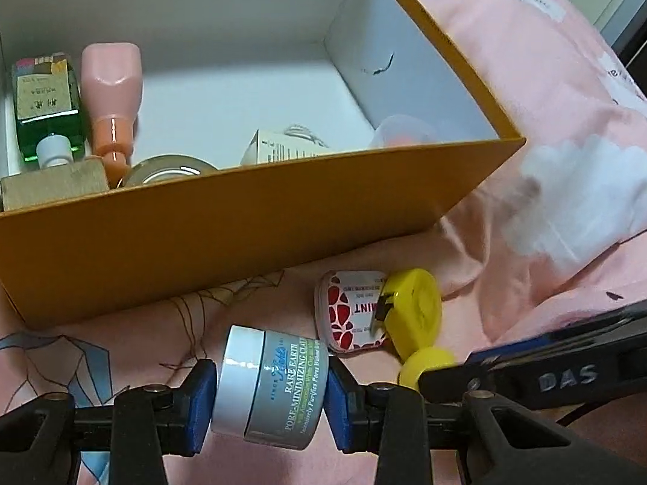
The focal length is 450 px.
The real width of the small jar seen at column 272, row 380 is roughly 3 cm.
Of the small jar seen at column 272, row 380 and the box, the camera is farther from the box.
